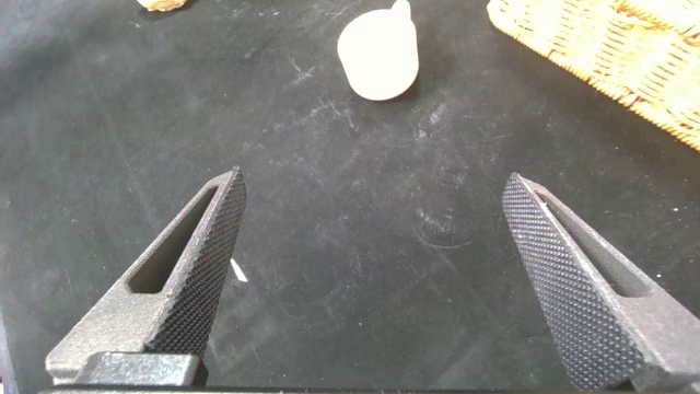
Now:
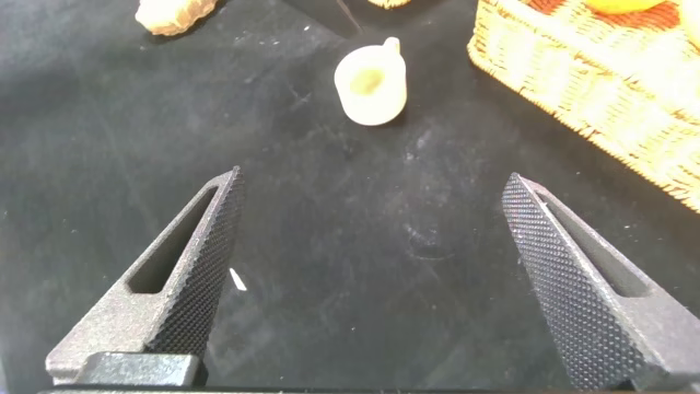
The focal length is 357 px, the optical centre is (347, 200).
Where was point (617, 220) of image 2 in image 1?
[664, 202]
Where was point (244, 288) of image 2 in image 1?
[245, 279]
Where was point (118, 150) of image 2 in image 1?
[116, 134]
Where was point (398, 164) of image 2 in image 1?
[409, 143]
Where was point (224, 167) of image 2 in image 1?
[223, 152]
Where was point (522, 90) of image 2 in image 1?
[551, 54]
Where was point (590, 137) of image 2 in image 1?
[632, 106]
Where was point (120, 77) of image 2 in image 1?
[117, 57]
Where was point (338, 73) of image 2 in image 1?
[341, 44]
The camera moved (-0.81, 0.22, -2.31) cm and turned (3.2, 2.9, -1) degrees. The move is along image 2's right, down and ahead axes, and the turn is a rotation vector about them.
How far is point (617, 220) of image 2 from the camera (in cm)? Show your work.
Match in image 1: (664, 202)
Lens distortion: small
Without the rotation = (664, 202) rotated by (-3.2, -2.9, 1) degrees = (633, 227)
Shift in x = 633 - 617 = 16 px
Pixels from centre = 633 - 347 = 286 px
Depth = (focal length * move right - pixels from centre * move ahead) / shift = (357 * (-0.81) - 286 * (-2.31)) / 16 = (-289.17 - (-660.66)) / 16 = 371.49 / 16 = 23.2 cm
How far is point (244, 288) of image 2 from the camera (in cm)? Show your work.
Match in image 1: (245, 279)
Lens distortion: small
Without the rotation = (245, 279) rotated by (-3.2, -2.9, 1) degrees = (222, 300)
Shift in x = 222 - 244 = -22 px
Pixels from centre = 222 - 347 = -125 px
Depth = (focal length * move right - pixels from centre * move ahead) / shift = (357 * (-0.81) - (-125) * (-2.31)) / (-22) = (-289.17 - 288.75) / (-22) = -577.92 / (-22) = 26.3 cm
